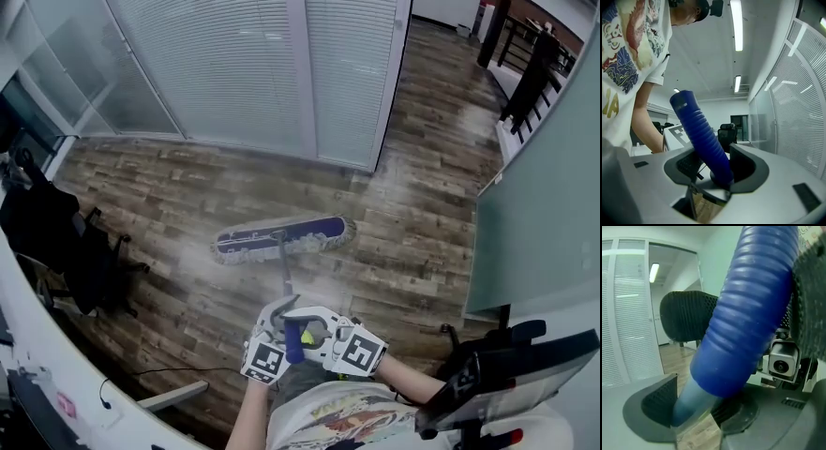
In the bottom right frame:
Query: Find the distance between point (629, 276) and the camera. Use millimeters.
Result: 663 millimeters
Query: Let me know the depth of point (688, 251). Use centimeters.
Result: 123.5 centimeters
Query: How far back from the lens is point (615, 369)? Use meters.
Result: 0.665 meters
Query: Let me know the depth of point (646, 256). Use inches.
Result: 29.6 inches
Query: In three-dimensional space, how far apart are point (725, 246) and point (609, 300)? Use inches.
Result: 66.8 inches
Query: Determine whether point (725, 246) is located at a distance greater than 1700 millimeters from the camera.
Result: No
